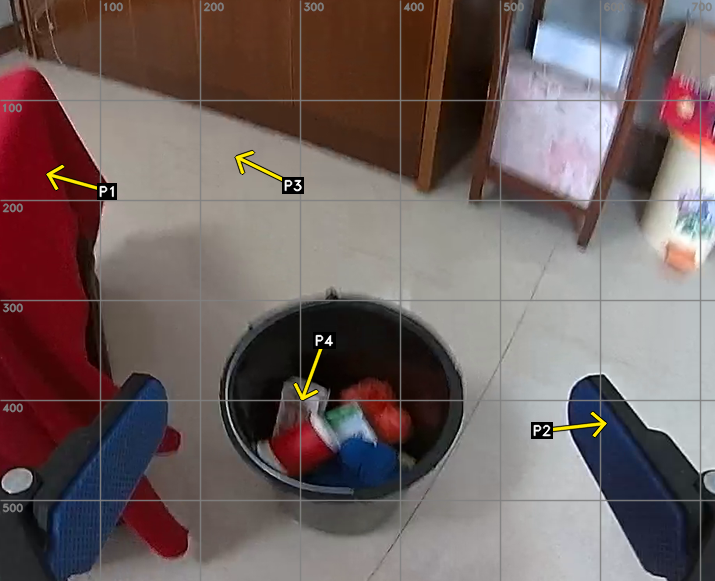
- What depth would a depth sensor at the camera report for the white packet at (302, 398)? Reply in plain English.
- Estimated at 568mm.
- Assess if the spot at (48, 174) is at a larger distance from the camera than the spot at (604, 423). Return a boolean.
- True
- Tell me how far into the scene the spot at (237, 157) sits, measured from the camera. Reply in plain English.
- About 1221mm.
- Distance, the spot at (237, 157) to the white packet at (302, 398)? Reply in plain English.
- roughly 852mm
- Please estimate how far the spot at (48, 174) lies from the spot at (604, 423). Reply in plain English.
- Estimated: 678mm.
